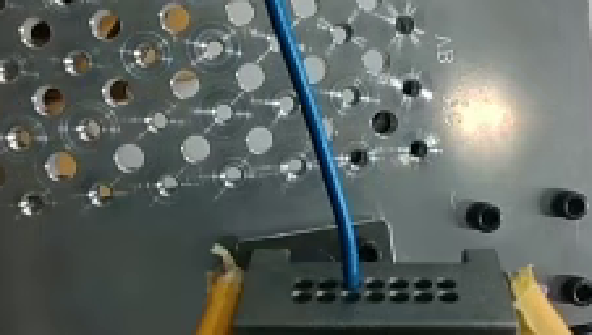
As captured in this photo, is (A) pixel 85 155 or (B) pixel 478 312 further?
(A) pixel 85 155

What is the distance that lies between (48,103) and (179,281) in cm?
6.7

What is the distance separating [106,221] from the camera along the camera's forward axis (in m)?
0.248

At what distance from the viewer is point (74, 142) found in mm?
245

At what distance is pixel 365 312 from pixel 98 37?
0.527 ft

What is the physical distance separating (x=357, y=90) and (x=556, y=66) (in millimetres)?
67

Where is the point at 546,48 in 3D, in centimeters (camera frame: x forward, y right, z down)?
(25.3, 8.2, -3.9)

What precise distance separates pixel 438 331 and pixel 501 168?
0.516 feet

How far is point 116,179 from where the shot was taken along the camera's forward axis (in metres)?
0.247

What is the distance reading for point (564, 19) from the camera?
0.828 feet

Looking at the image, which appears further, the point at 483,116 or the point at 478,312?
the point at 483,116

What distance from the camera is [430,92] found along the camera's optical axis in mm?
252

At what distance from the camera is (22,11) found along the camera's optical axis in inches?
9.49

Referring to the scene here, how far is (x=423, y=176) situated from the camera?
25.4 centimetres

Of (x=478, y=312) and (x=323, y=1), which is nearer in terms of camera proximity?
(x=478, y=312)

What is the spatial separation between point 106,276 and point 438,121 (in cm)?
11.6

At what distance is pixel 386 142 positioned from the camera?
0.827 ft

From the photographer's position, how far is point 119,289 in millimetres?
250

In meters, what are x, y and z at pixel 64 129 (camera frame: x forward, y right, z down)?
(0.245, -0.069, -0.011)

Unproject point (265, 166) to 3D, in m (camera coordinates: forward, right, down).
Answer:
(0.250, -0.009, 0.000)

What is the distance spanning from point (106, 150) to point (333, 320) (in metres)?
0.153
